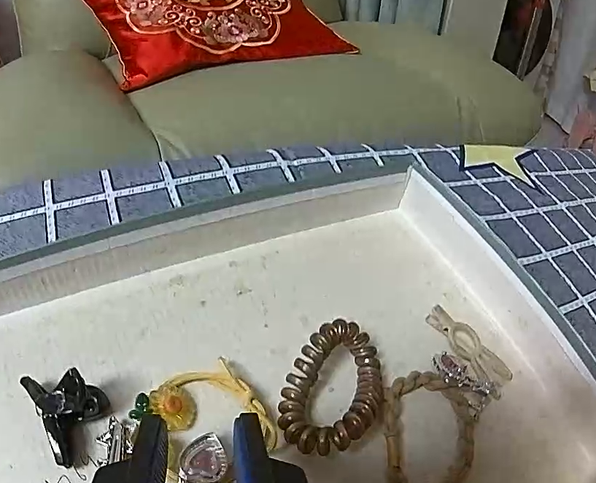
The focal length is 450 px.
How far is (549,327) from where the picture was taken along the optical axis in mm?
204

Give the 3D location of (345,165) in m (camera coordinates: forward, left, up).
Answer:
(0.327, -0.036, 0.056)

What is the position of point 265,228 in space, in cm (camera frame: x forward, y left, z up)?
(24.3, 1.7, 0.7)

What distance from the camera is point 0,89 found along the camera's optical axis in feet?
1.642

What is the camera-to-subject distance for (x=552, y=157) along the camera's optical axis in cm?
42.3

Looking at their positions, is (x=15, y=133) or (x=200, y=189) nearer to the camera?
(x=200, y=189)

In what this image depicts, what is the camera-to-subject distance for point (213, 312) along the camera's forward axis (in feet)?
0.674

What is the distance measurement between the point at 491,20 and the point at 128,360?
136.0cm

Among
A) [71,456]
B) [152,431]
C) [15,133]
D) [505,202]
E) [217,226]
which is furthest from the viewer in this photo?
[15,133]

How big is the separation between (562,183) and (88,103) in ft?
1.785

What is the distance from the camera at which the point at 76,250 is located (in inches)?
7.44

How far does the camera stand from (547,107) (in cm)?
215.3

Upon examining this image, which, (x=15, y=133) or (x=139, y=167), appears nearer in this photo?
(x=139, y=167)

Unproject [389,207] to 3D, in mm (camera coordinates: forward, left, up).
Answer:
(285, -59, 22)

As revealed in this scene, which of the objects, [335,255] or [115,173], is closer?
[335,255]

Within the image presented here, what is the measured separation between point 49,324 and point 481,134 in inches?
27.08

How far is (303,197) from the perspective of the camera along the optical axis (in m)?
0.243

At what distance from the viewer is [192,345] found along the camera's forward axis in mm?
190

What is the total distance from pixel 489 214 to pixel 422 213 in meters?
0.078

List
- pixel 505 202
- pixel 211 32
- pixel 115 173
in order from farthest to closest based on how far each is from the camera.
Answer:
1. pixel 211 32
2. pixel 505 202
3. pixel 115 173

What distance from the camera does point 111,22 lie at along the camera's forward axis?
2.258 feet

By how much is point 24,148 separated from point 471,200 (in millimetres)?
435

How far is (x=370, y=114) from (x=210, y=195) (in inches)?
15.73
